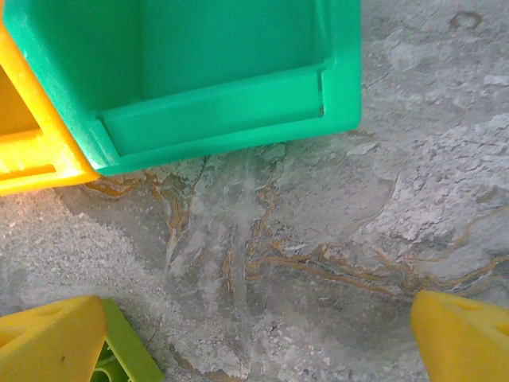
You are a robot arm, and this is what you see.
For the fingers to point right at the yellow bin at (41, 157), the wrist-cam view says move up.
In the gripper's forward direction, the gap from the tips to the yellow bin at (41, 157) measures 65mm.
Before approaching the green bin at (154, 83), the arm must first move 60mm left and 52mm up.
